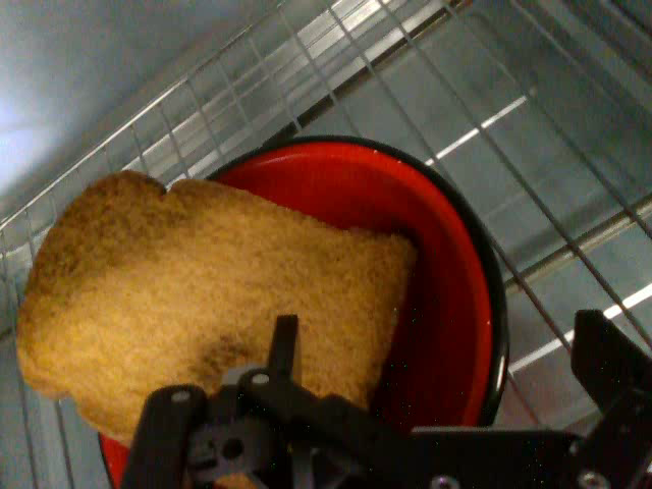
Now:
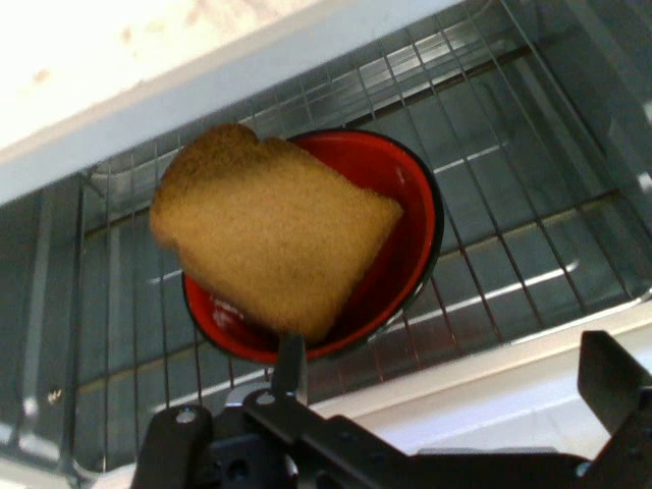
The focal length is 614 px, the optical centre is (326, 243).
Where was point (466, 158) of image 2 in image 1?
[480, 126]
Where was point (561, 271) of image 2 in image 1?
out of view
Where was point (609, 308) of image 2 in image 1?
out of view
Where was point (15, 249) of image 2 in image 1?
out of view
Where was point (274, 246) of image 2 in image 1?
[228, 357]
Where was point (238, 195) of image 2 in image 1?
[153, 287]
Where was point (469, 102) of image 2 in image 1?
[463, 45]
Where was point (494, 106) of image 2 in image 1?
[502, 42]
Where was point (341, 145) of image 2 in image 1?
[296, 166]
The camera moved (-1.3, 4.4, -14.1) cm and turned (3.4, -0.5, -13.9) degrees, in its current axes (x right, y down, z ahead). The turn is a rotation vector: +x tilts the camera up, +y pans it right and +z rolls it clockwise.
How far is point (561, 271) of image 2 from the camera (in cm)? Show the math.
In image 1: out of view, so can't triangulate
Estimated depth ≈ 38.3 cm
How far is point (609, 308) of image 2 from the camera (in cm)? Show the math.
In image 1: out of view, so can't triangulate
Estimated depth ≈ 35.0 cm
